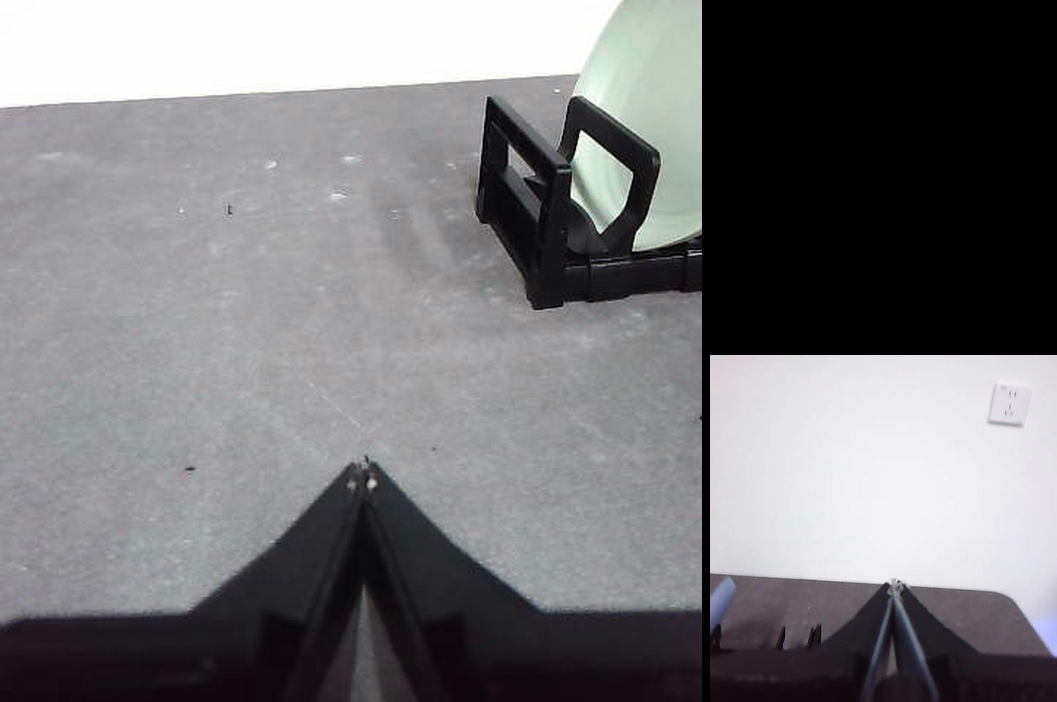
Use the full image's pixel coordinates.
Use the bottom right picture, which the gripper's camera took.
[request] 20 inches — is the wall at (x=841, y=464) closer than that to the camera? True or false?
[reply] false
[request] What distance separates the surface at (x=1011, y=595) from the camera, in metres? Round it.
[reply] That's 0.93 metres.
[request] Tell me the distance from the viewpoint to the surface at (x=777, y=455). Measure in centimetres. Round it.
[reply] 81 centimetres.
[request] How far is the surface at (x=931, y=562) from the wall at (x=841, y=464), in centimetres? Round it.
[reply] Best guess: 36 centimetres.
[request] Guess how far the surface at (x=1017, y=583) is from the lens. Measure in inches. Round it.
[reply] Close to 36 inches.
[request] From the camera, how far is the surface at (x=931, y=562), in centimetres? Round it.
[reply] Roughly 90 centimetres from the viewpoint.
